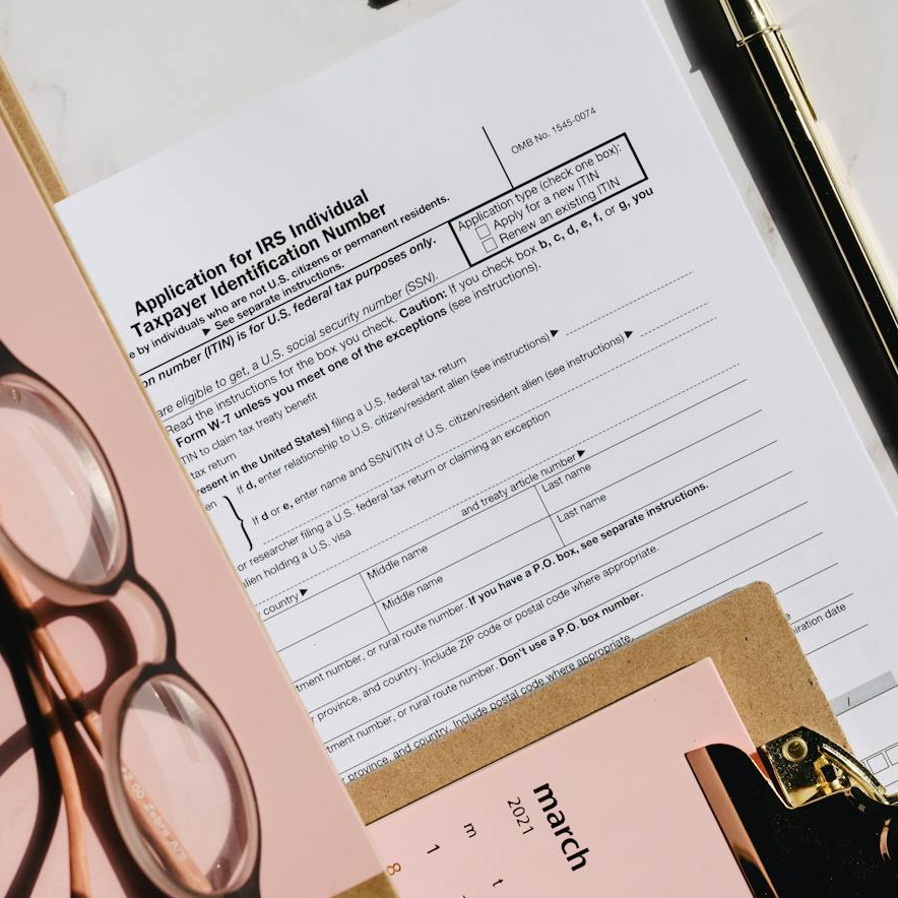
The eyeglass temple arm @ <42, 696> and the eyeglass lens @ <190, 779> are 0.04 m apart.
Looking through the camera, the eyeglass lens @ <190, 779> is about 0.31 m away.
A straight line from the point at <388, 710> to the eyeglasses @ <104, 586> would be 0.16 m long.
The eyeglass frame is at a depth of 0.30 m.
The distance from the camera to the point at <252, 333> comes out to 0.44 m.
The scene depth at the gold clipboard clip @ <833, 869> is 0.37 m.
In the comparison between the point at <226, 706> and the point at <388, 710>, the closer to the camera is the point at <226, 706>.
